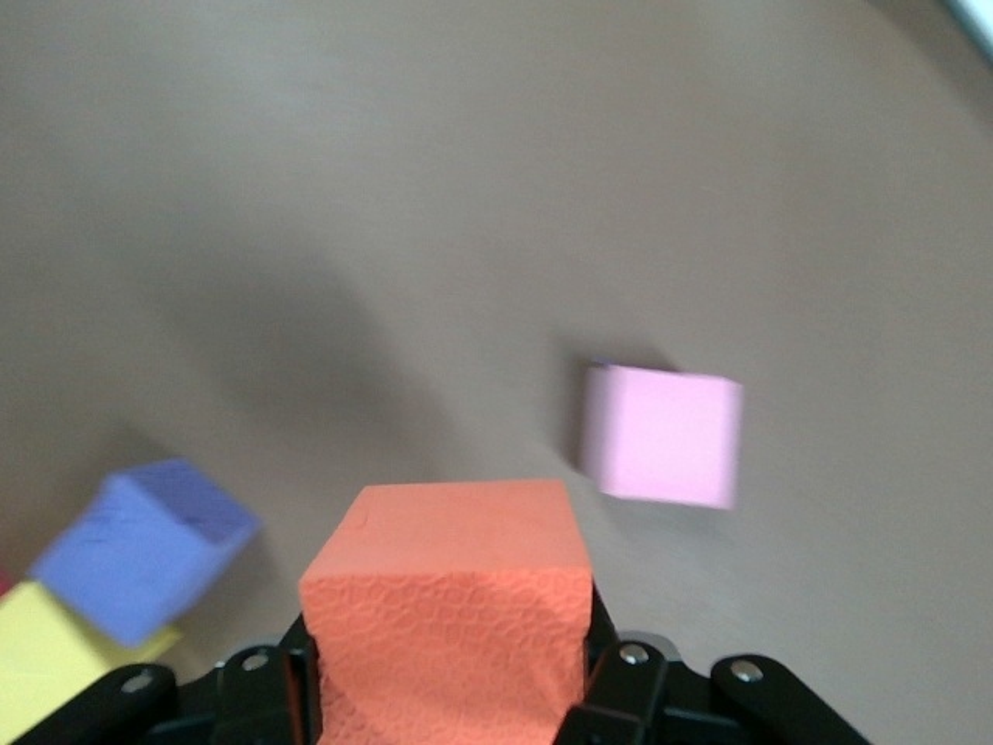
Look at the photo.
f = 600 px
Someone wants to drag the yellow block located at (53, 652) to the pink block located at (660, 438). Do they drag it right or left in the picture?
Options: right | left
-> right
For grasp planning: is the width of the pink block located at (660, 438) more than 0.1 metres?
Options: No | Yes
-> No
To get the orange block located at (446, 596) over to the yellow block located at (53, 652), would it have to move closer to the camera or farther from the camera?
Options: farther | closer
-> farther
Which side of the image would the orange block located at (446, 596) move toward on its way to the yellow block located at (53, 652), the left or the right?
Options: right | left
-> left
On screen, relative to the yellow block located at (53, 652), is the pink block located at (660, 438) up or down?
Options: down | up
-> up
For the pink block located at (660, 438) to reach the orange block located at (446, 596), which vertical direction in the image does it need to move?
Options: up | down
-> down
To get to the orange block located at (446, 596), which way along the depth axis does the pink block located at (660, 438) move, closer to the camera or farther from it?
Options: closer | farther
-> closer
